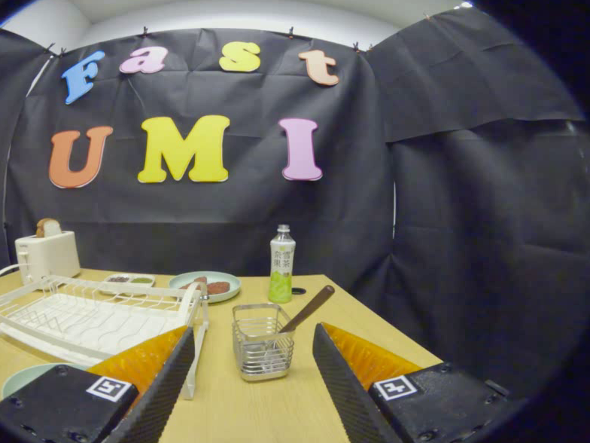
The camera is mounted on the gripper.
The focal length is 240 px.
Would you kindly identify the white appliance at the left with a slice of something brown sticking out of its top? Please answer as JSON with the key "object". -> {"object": "toaster"}
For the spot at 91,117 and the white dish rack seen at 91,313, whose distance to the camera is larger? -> The spot at 91,117.
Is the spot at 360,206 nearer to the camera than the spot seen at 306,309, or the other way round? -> The spot seen at 306,309.
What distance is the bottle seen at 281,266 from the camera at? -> 566 millimetres.
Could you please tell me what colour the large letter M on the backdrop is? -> The large letter M is yellow.
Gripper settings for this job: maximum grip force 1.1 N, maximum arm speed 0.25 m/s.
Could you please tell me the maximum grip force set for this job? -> The maximum grip force is set to 1.1 N.
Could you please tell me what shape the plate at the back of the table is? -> The plate at the back of the table is round.
